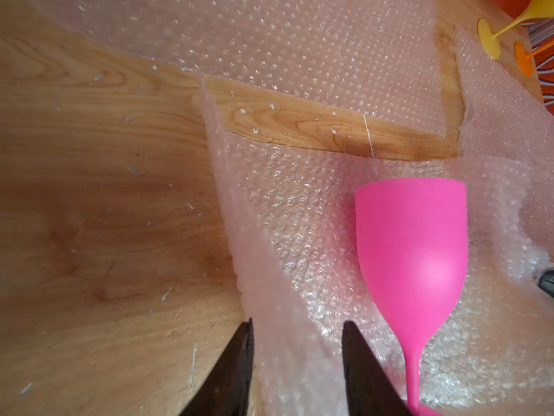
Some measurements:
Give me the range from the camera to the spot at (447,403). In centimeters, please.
20.3 centimeters.

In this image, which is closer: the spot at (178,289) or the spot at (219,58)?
The spot at (178,289) is the nearer one.

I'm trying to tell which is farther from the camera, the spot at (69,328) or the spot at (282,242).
The spot at (282,242) lies farther out.

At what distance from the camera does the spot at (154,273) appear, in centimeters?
15.0 centimeters, roughly.

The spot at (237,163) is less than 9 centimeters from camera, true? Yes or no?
No.

